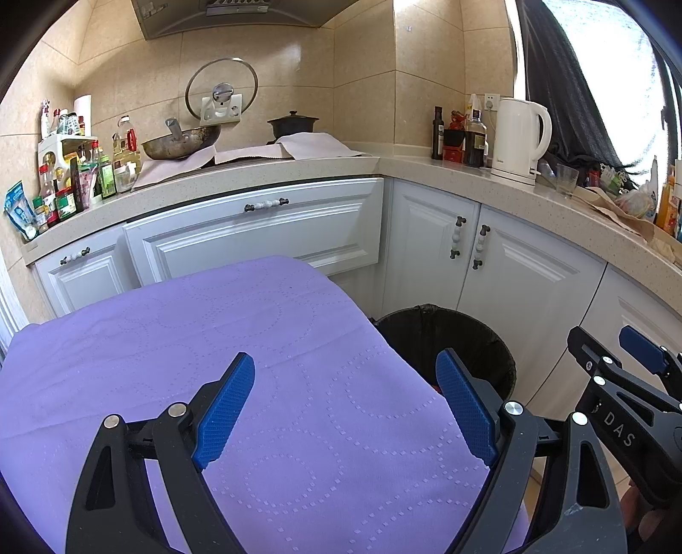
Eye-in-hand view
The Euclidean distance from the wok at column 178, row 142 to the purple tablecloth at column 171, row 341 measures 26.2 inches.
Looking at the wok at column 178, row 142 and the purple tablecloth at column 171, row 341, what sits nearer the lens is the purple tablecloth.
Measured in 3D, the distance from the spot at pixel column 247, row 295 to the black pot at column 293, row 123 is 29.6 inches.
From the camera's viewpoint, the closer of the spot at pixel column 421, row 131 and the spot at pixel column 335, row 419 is the spot at pixel column 335, row 419.
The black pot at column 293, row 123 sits 32.4 inches from the camera.
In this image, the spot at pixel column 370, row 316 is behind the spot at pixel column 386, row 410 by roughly 35.8 inches.
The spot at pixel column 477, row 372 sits 17.6 inches from the camera.
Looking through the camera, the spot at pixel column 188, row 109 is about 30.1 inches away.
